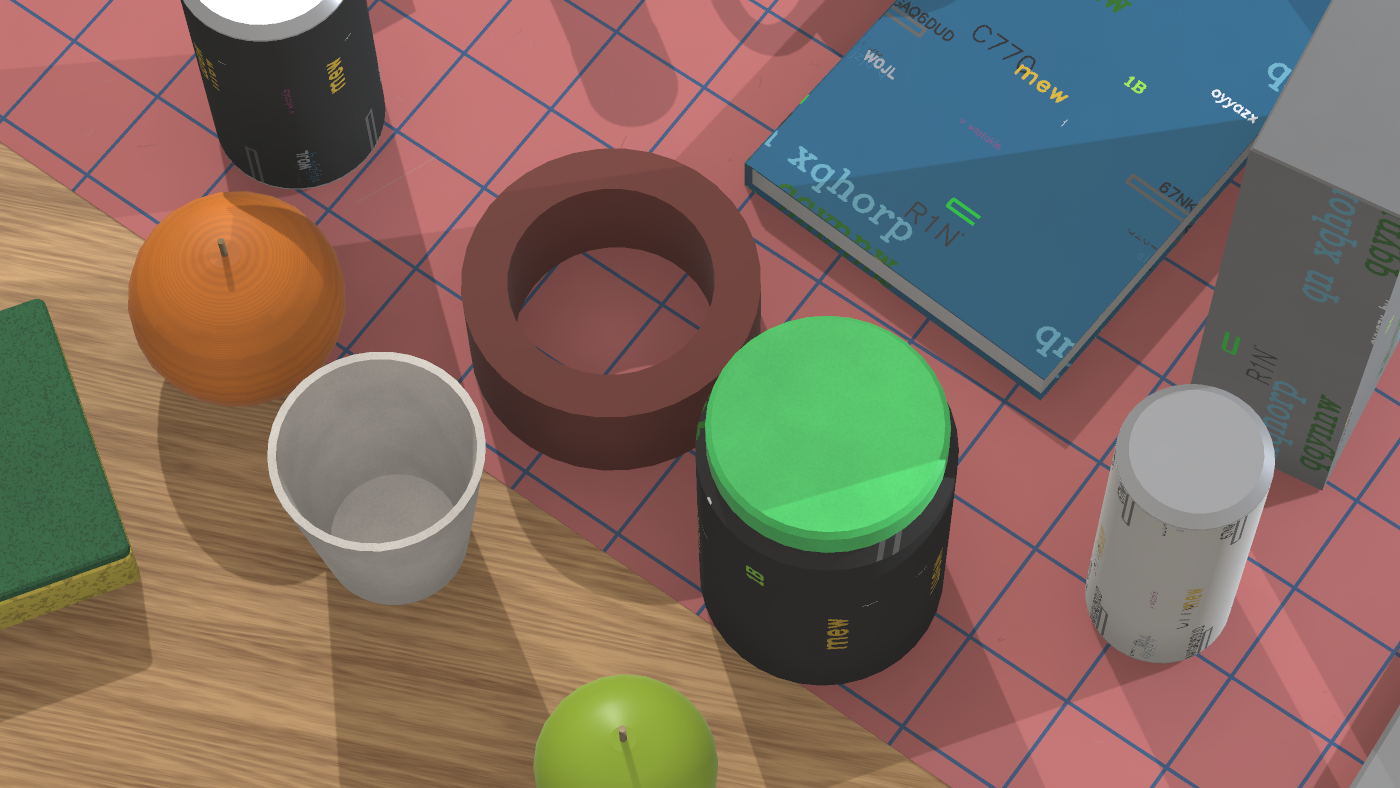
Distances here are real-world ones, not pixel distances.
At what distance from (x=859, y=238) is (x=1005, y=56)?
97 mm

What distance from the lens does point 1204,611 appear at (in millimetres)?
1307

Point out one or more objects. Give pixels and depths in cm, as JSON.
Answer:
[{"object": "jar", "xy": [824, 499], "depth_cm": 123.3}, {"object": "can", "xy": [1177, 521], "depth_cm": 123.4}]

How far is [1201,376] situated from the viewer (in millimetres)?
1350

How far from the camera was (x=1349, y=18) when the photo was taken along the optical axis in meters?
1.216

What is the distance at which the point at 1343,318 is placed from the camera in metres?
1.260

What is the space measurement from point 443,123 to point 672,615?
0.224 metres

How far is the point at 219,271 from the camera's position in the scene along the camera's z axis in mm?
1342

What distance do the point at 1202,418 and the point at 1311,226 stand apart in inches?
2.98

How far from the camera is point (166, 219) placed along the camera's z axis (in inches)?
53.77

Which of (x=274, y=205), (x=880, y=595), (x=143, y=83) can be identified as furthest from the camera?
(x=143, y=83)

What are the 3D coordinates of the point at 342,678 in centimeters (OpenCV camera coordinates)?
(-13.0, 10.3, 135.5)

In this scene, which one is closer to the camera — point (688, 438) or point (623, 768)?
point (623, 768)

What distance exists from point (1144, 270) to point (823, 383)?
0.690 ft

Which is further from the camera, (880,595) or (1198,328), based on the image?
(1198,328)

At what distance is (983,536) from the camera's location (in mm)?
1374

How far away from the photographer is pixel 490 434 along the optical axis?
1394 mm

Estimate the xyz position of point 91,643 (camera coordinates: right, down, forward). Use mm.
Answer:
(-222, 91, 1362)
